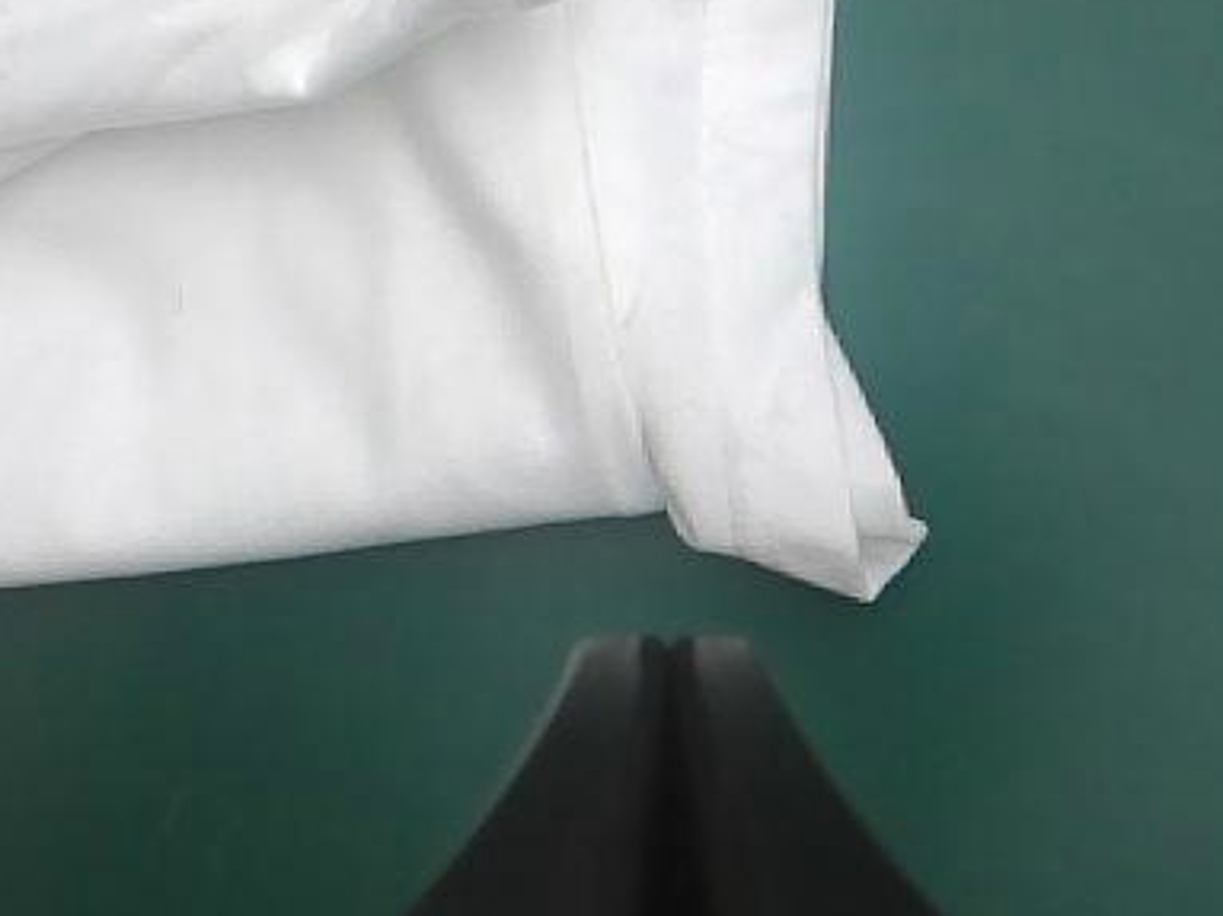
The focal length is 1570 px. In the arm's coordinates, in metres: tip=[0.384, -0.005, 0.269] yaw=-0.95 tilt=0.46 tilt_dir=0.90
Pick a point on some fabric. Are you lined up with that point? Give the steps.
Fabric: at (314, 180)
Where the gripper would land: (778, 579)
Error right in the picture ≈ -0.095 m
Error up in the picture ≈ 0.077 m
Picture right, in the arm's axes = (cos(yaw), sin(yaw)) = (cos(-0.95), sin(-0.95)) = (0.582, -0.813)
Picture up, in the arm's axes = (-sin(yaw), cos(yaw)) = (0.813, 0.582)
Move = error right × picture right + error up × picture up = -0.095 × (0.582, -0.813) + 0.077 × (0.813, 0.582) = (0.007, 0.122) m
New position = tip + move = (0.384, -0.005) + (0.007, 0.122) = (0.391, 0.117) m
Length of the move = √(0.007² + 0.122²) = 0.122 m
Lined up (within 0.02 m)? 0.122 ≥ 0.02, so no
